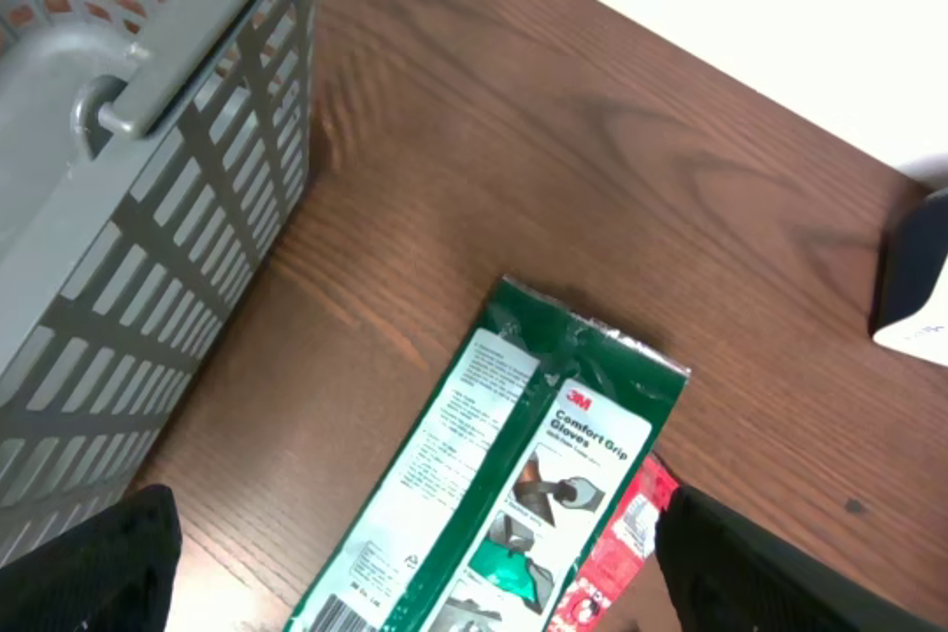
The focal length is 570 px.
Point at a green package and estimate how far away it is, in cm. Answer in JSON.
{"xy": [459, 555], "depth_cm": 35.1}
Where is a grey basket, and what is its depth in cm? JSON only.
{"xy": [34, 114], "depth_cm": 40.5}
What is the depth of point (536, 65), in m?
0.47
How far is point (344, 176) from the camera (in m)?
0.43
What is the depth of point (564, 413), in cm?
36.4
